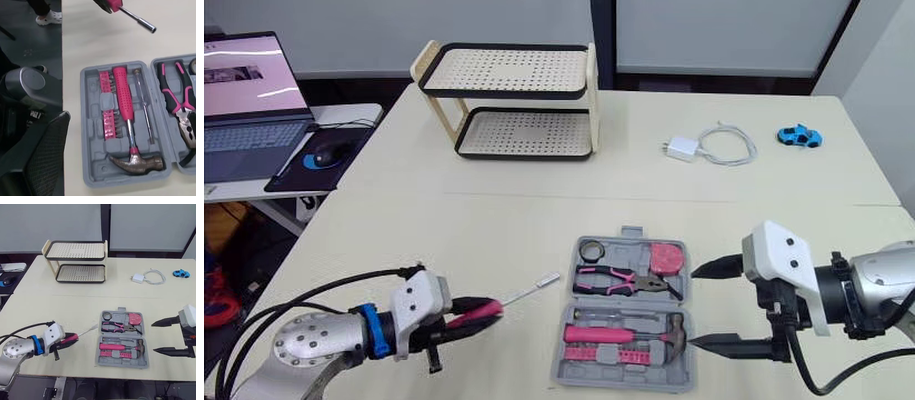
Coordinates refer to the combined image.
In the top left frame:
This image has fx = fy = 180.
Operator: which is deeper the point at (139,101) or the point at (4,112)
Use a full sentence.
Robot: Of the point at (139,101) and the point at (4,112), the one farther from the camera is the point at (4,112).
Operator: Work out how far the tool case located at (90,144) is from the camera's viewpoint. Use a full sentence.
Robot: The camera sees the tool case located at (90,144) at a depth of 266 mm.
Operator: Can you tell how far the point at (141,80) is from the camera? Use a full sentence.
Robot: The camera is separated from the point at (141,80) by 305 mm.
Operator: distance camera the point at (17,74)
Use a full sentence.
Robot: The range from the camera to the point at (17,74) is 417 mm.
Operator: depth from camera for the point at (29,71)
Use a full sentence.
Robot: The z-distance from the camera to the point at (29,71) is 436 mm.
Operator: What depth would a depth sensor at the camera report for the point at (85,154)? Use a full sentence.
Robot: The point at (85,154) appears at a camera distance of 254 mm.
